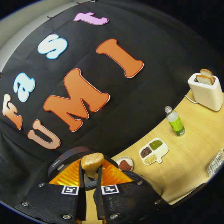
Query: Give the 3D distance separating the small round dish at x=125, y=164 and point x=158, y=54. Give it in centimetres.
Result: Around 89.0 centimetres
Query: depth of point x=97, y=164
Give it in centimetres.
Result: Around 11.0 centimetres
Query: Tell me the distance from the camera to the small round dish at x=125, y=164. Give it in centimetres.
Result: Around 57.5 centimetres
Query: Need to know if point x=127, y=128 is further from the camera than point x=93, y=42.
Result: Yes
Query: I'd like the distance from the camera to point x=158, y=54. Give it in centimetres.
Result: Around 54.8 centimetres
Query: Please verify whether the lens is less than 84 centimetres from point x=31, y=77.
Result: Yes
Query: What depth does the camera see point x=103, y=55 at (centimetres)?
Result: Around 53.0 centimetres
